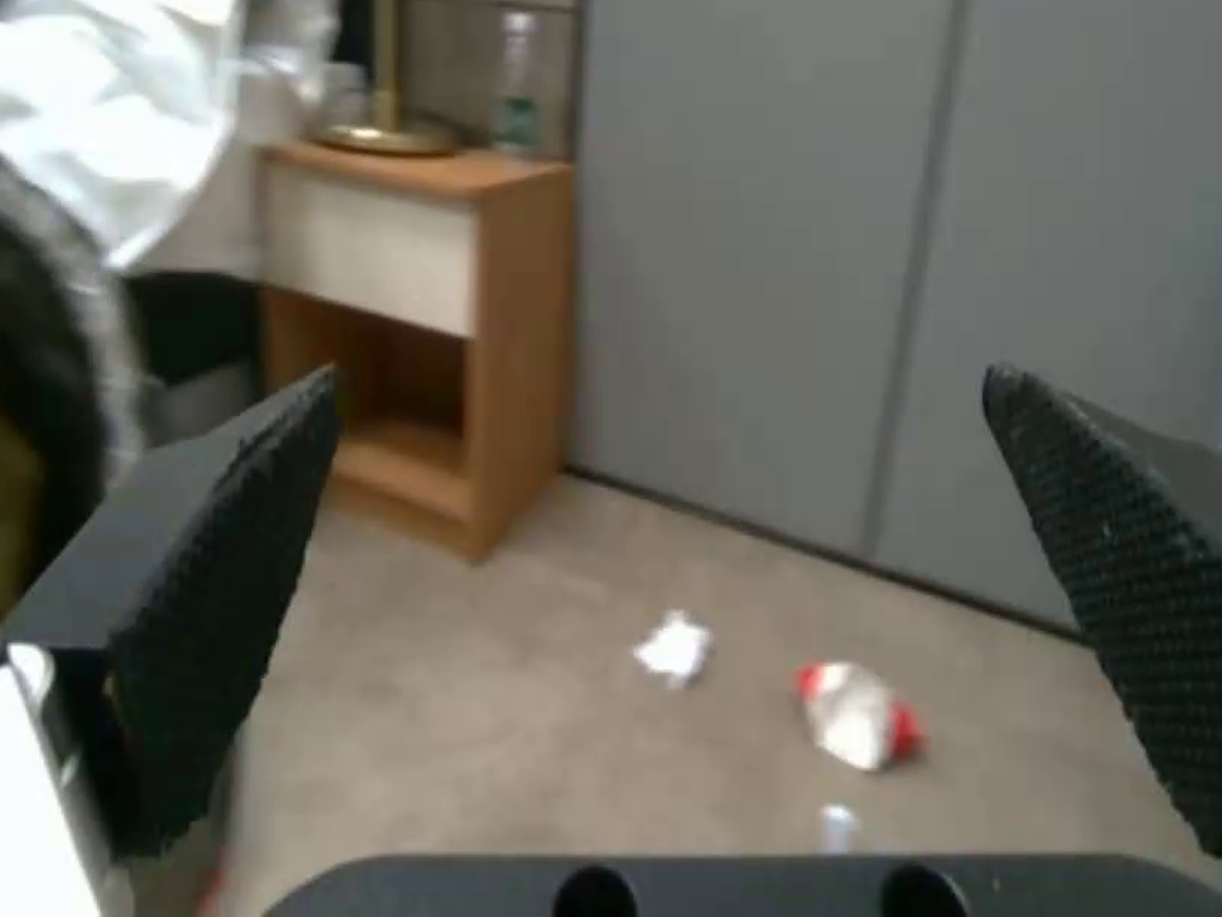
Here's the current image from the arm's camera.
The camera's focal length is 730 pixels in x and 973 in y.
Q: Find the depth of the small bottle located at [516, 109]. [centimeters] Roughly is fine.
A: 111 cm
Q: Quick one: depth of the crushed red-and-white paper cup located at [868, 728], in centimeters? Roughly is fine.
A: 81 cm
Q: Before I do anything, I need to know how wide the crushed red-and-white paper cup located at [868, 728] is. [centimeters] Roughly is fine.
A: 10 cm
